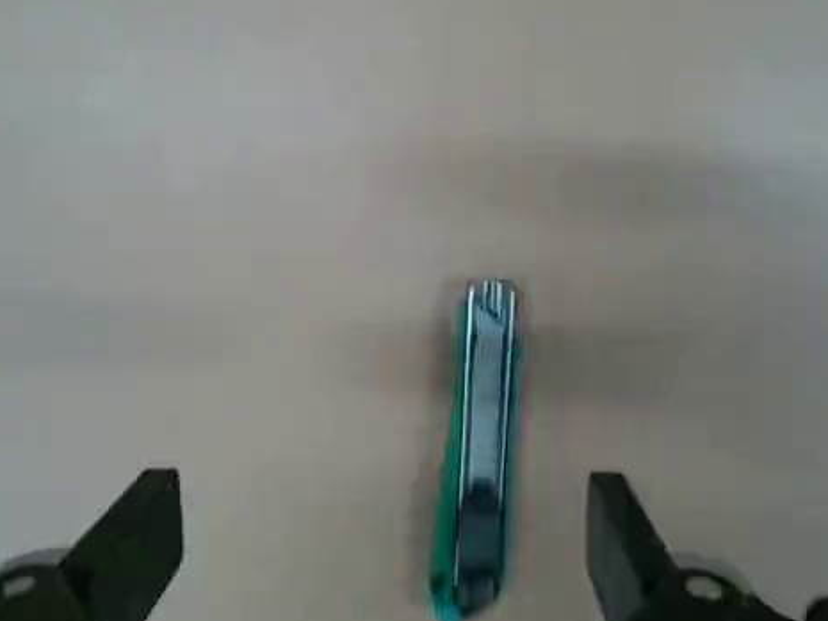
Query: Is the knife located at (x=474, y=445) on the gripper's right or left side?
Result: right
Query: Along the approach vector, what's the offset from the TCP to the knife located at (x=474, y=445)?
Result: 16.3 cm
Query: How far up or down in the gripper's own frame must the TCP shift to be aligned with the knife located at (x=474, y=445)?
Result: down: 5.8 cm
